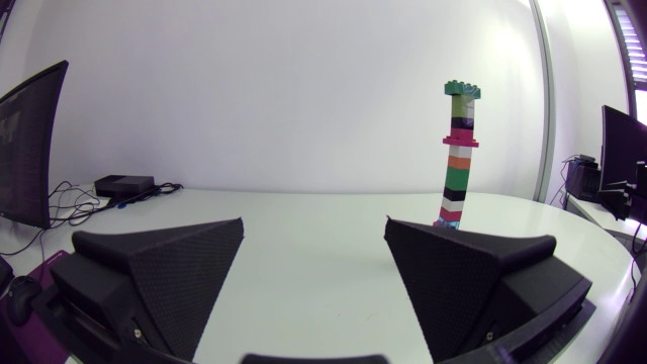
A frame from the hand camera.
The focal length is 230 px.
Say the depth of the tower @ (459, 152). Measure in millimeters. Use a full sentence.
From the viewpoint of this photo, the tower @ (459, 152) is 323 mm away.
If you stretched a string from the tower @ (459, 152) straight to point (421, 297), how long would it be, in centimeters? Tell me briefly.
Straight-line distance, the tower @ (459, 152) to point (421, 297): 33 cm.
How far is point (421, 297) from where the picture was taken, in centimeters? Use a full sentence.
The depth of point (421, 297) is 7 cm.
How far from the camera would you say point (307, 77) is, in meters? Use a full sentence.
From where the picture was taken, point (307, 77) is about 0.74 m away.
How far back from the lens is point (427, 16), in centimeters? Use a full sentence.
The distance from the camera to point (427, 16) is 71 cm.
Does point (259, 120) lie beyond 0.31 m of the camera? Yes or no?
Yes
